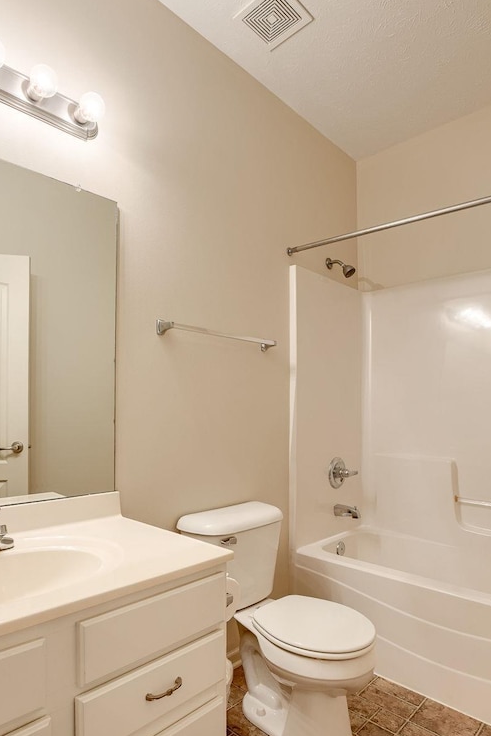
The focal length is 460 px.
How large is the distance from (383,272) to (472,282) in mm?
509

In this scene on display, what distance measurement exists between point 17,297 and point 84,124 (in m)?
0.56

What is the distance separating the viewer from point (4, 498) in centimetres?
123

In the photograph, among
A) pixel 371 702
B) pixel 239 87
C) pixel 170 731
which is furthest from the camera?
pixel 239 87

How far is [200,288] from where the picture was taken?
6.11 ft

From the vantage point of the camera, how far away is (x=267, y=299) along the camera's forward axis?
7.20 ft

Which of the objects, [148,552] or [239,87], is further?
[239,87]

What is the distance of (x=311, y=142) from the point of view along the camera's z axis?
2.58 meters

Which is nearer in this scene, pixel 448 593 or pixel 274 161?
pixel 448 593

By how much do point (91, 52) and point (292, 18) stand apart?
83 cm

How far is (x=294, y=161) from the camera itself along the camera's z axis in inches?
95.6

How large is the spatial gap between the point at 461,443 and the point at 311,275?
1.16 m

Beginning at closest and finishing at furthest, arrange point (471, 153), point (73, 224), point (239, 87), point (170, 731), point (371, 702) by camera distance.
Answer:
1. point (170, 731)
2. point (73, 224)
3. point (371, 702)
4. point (239, 87)
5. point (471, 153)

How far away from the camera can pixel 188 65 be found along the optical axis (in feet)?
6.23

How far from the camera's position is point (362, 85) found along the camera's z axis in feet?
7.60

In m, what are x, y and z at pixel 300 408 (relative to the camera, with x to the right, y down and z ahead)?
(0.27, 0.21, 2.30)

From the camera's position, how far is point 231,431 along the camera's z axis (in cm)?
196

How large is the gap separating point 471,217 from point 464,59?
0.70 m

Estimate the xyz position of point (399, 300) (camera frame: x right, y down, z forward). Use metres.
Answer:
(0.87, -0.37, 2.73)

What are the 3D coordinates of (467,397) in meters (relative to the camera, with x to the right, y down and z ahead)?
(1.13, 0.16, 2.44)

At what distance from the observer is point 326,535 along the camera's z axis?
240cm

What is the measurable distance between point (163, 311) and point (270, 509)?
901 millimetres

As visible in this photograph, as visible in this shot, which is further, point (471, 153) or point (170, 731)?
point (471, 153)
